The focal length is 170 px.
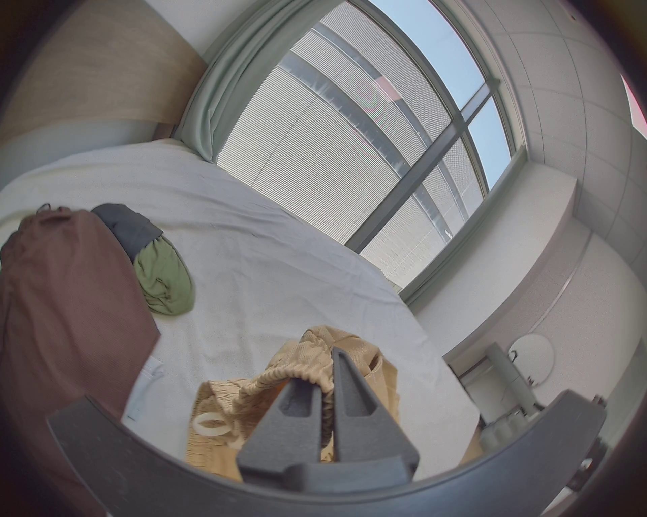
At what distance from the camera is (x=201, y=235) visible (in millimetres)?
390

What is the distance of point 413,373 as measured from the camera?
0.529m

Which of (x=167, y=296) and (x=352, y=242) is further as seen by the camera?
(x=352, y=242)

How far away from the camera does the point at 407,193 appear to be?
52.33 inches

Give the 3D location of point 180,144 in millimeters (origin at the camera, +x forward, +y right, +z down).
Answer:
(675, -783, -627)

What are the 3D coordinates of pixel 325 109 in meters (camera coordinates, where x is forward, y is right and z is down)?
(0.935, 0.017, -0.989)

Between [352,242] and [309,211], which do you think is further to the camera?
[352,242]

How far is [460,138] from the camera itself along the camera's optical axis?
1190mm

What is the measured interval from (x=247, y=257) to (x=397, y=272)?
1.740 meters

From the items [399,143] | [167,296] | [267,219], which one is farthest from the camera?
[399,143]

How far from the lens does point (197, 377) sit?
177 millimetres

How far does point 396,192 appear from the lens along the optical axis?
1.392 m

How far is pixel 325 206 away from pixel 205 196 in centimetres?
95.9

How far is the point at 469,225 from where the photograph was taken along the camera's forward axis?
1575mm

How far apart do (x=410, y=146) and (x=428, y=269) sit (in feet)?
4.252

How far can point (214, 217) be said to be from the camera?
0.482 m

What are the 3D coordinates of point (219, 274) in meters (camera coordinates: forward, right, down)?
(0.351, -0.230, 0.034)

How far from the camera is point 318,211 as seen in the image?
1367 millimetres

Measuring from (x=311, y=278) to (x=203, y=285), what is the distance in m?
0.379

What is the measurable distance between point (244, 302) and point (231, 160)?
41.15 inches

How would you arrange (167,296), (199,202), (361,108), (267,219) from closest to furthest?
(167,296) → (199,202) → (267,219) → (361,108)

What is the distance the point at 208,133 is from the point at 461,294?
253.9cm

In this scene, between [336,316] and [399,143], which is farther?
[399,143]
